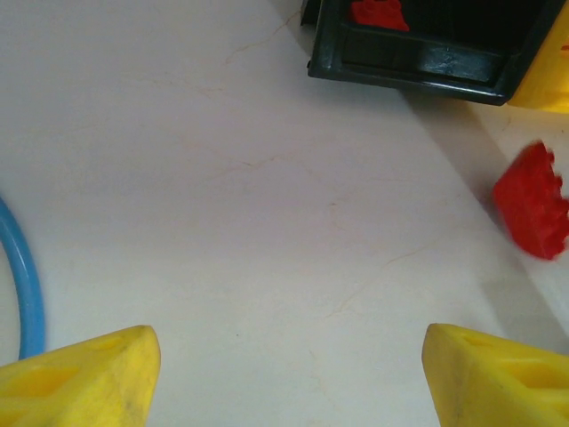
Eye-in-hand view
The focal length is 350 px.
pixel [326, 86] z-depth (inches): 8.4
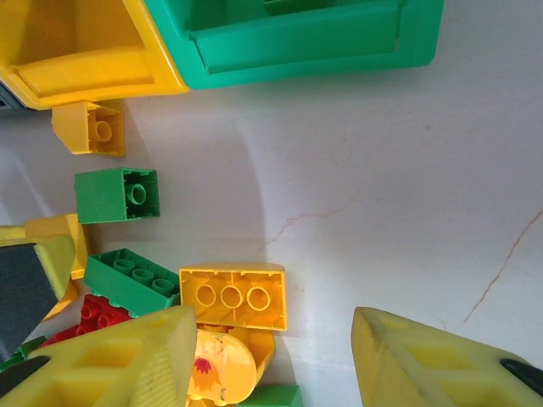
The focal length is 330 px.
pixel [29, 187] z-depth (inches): 10.5
